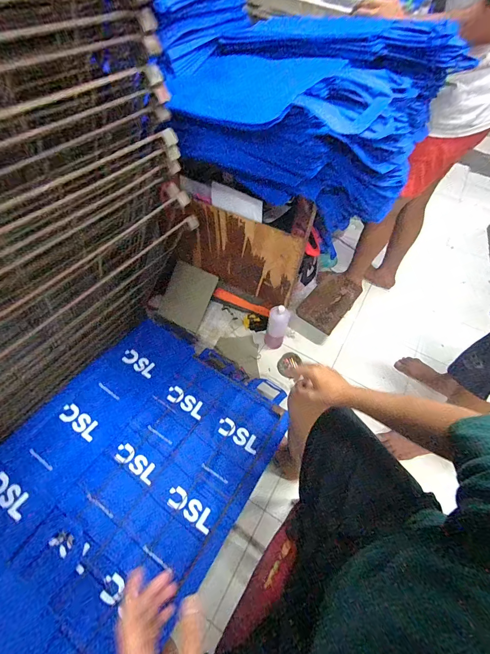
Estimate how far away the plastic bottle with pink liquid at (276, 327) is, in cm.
123.7
